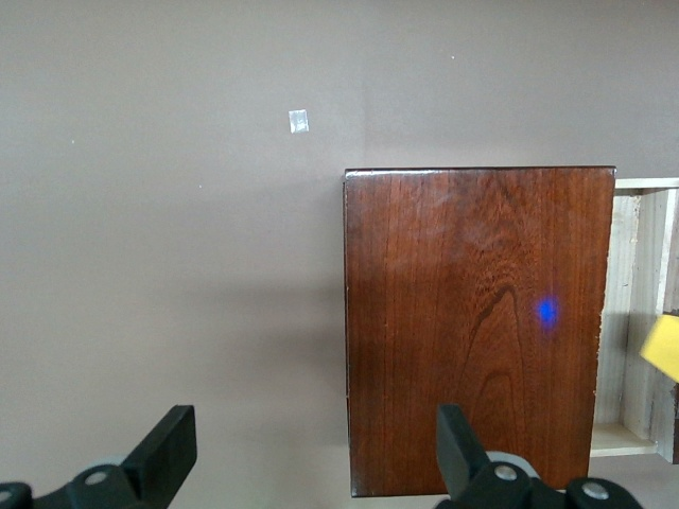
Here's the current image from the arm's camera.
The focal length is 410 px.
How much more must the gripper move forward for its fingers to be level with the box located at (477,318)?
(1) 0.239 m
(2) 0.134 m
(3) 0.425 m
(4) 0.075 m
1
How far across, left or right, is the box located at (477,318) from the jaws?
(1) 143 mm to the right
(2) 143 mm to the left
1
